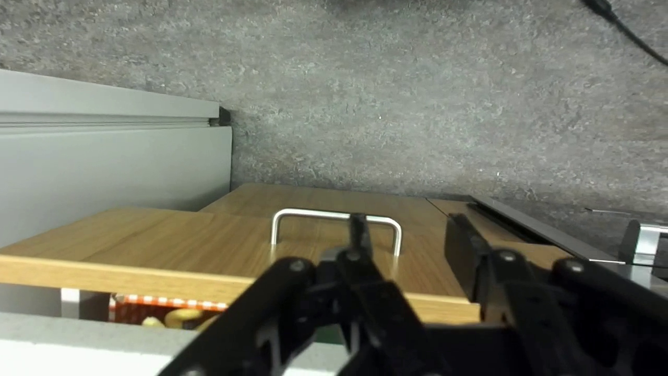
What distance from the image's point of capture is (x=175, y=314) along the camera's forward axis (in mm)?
272

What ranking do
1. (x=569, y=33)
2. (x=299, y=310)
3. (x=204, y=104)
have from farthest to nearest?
1. (x=569, y=33)
2. (x=204, y=104)
3. (x=299, y=310)

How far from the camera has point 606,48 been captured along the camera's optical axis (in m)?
0.973

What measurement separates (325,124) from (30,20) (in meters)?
0.868

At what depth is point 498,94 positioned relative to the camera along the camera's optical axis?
3.278 feet

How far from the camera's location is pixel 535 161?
39.83 inches

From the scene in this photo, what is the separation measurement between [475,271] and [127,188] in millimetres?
528

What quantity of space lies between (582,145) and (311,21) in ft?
2.559

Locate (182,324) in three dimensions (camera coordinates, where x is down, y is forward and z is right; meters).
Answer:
(0.098, 0.275, -0.110)

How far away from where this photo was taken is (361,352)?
0.090m

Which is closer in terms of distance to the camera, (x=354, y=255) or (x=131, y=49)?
(x=354, y=255)

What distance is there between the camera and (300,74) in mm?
1027

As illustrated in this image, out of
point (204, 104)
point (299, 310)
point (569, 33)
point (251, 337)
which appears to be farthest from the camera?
point (569, 33)

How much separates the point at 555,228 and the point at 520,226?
49 mm

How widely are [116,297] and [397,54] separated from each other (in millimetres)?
908

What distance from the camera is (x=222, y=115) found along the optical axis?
3.336 ft

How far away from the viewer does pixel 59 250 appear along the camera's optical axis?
0.852ft

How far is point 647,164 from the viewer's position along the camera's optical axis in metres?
1.002

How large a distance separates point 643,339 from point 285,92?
1007mm

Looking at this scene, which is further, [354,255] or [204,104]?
[204,104]

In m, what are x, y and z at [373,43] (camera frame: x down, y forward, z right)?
(-0.382, 1.005, 0.101)

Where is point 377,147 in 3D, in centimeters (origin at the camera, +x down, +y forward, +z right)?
(-11.1, 103.1, 11.3)

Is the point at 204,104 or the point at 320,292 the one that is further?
the point at 204,104
